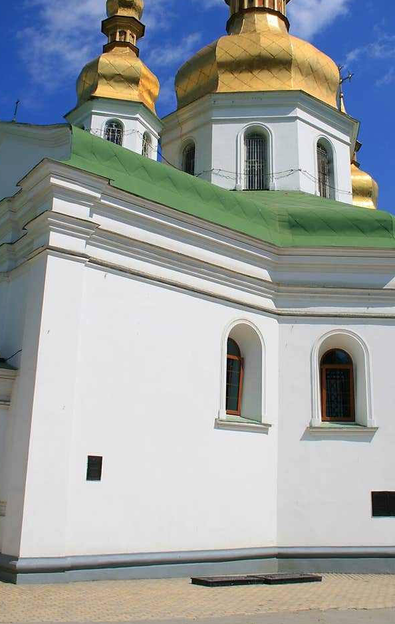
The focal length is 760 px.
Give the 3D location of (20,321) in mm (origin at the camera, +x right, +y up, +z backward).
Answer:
(-2695, -132, -11690)

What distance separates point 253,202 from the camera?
14751mm

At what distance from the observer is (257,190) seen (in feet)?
58.4

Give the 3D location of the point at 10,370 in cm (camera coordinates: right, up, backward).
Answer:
(-273, -85, -1126)

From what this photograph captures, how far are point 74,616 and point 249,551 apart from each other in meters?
5.75

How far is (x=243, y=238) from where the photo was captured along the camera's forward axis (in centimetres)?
1404

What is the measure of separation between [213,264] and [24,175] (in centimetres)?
401

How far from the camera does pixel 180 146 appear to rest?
19205 millimetres

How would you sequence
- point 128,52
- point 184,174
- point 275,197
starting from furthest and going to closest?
1. point 128,52
2. point 275,197
3. point 184,174

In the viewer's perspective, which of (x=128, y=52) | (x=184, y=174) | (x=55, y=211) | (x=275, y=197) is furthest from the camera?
(x=128, y=52)

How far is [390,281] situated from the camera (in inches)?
577

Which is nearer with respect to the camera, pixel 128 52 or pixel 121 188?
pixel 121 188

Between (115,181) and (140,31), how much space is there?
10536 mm

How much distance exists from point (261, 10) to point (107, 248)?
11.5 meters

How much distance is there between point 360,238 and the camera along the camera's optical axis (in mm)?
14752

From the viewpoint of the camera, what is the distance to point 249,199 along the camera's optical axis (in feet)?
48.2

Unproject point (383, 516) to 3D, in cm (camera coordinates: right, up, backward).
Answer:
(330, -361, -1362)

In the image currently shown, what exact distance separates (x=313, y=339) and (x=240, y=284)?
5.94 feet

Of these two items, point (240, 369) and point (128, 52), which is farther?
point (128, 52)

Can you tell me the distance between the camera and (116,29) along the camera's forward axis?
20.9m

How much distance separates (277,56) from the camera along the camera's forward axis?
60.2 feet

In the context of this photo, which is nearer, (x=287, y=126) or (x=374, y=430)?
(x=374, y=430)

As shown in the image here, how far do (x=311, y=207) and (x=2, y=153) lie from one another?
21.0 feet
